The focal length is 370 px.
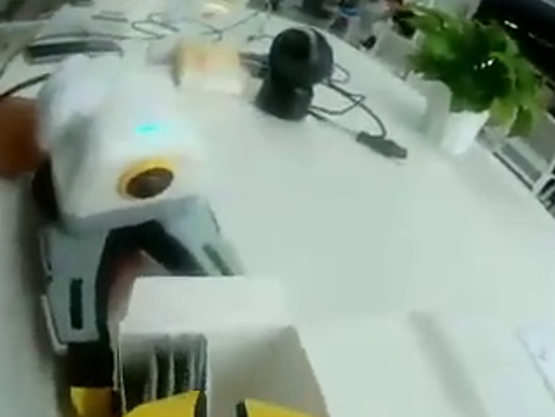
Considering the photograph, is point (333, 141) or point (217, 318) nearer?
point (217, 318)

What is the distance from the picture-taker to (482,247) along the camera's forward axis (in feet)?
1.542

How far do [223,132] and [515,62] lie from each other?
595 mm

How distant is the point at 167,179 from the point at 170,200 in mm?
24

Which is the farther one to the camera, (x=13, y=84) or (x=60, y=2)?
(x=60, y=2)

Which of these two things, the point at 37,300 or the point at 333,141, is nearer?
the point at 37,300

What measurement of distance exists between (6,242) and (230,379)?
18.5 cm

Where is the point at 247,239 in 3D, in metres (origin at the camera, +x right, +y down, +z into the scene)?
(-0.025, 0.026, 0.309)

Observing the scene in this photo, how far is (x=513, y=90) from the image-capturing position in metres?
0.600

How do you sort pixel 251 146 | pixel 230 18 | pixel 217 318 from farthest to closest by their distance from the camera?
1. pixel 230 18
2. pixel 251 146
3. pixel 217 318

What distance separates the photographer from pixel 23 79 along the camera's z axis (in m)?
0.393

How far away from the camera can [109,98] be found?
0.151 metres

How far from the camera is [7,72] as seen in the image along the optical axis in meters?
0.394

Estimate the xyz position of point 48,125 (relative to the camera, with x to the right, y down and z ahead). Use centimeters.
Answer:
(-10.1, -3.8, 14.0)

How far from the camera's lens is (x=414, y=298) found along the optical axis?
32.8 centimetres

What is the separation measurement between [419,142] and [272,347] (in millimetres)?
666

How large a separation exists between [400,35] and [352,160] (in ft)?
9.408

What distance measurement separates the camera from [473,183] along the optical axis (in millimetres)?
673

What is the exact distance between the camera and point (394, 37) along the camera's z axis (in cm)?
284.4

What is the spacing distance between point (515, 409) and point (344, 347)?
9.95 inches

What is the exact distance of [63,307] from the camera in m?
0.154

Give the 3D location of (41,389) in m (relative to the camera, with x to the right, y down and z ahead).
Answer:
(-0.123, 0.097, 0.150)

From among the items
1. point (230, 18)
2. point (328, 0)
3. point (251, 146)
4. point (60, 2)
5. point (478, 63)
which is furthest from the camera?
point (328, 0)
